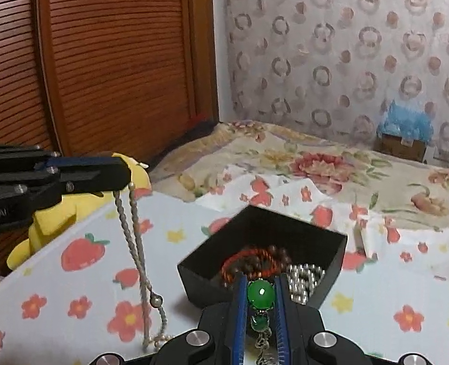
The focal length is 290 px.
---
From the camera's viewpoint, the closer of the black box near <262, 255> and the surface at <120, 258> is the black box near <262, 255>.
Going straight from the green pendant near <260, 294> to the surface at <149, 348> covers 20.4cm.
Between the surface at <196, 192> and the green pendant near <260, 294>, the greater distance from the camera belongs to the surface at <196, 192>.
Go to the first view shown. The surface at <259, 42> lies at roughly 205.4cm from the camera.
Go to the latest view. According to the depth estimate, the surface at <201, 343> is 7.3cm from the camera.
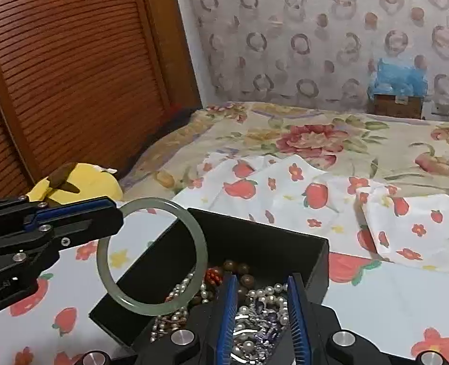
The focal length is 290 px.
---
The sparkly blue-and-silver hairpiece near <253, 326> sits 18.1cm from the camera.
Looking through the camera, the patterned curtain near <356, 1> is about 141.6cm away.
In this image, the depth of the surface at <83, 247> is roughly 34.6cm.
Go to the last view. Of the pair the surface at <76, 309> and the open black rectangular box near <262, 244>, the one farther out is the surface at <76, 309>.
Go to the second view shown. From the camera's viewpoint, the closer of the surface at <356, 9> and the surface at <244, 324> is the surface at <244, 324>.
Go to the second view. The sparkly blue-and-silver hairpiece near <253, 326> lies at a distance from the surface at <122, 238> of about 21.9cm.
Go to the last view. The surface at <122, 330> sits 20.1cm from the camera.
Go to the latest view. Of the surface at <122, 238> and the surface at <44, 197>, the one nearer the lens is the surface at <122, 238>.
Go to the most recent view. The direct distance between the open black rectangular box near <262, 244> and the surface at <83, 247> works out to 25.5cm.
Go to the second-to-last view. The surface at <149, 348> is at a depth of 24.8cm.
